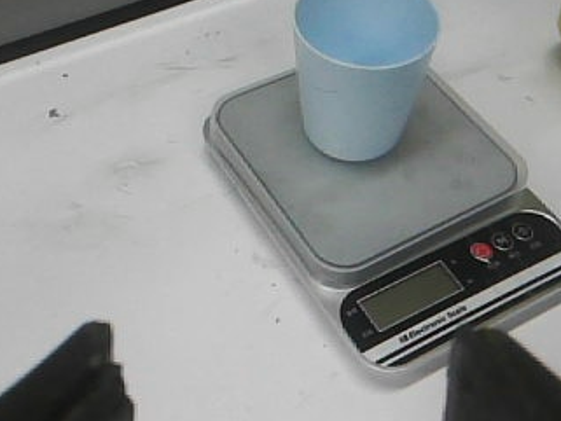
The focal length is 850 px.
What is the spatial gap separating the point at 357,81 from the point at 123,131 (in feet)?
0.615

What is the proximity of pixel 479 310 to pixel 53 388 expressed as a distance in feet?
1.212

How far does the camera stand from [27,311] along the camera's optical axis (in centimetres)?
45.8

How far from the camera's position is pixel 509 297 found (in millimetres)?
447

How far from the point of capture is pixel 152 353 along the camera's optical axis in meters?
0.444

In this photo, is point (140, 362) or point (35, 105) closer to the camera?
point (140, 362)

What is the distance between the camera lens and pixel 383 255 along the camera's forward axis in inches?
17.41

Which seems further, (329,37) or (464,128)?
(464,128)

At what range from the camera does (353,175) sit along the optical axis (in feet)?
1.551

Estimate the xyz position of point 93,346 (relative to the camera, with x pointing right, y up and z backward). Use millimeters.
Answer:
(-23, -17, -107)

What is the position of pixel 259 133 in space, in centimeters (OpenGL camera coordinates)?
(-1.2, 4.4, -49.1)

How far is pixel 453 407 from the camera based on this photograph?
11.6 centimetres

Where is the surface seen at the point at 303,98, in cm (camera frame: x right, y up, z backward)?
(1.2, 6.0, -46.0)

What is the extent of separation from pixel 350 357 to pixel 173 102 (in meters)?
0.215

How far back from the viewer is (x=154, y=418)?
1.384 feet

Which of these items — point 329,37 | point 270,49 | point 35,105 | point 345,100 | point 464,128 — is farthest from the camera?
point 270,49

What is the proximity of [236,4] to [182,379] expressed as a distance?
0.994 feet

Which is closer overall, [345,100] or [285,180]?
[345,100]

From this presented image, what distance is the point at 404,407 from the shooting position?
1.403ft

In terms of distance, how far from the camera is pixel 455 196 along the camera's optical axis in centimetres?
46.7

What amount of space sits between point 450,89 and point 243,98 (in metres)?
0.126

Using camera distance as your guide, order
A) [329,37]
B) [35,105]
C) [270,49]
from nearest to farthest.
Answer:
[329,37]
[35,105]
[270,49]

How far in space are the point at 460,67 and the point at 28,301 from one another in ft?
1.062
